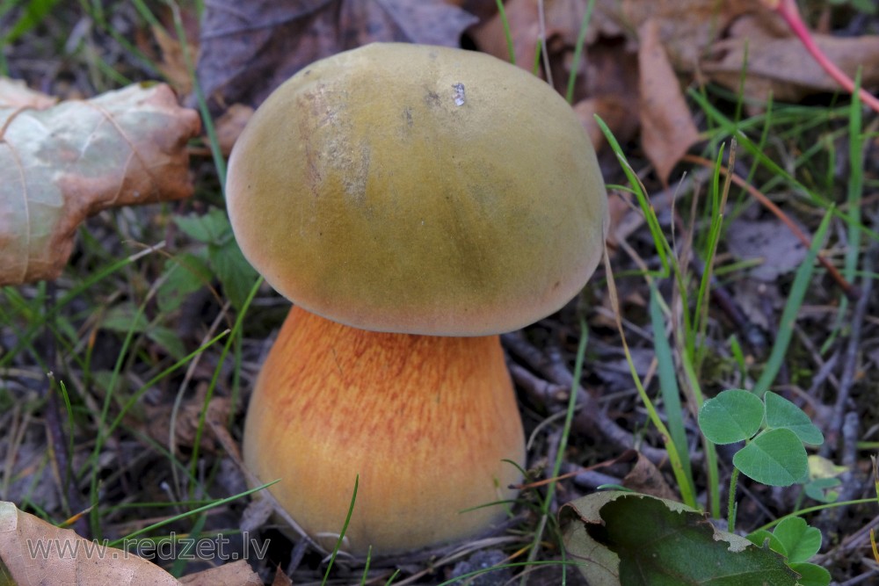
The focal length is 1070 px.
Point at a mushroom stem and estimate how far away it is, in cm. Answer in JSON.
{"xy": [384, 433], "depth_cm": 22.3}
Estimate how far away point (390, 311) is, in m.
0.194
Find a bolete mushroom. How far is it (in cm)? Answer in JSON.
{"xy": [406, 282], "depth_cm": 19.3}
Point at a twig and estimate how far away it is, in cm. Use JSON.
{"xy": [783, 218], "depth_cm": 28.8}
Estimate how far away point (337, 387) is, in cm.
22.6
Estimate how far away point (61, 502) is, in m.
0.251
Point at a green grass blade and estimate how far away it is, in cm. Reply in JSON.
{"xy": [671, 388], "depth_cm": 24.4}
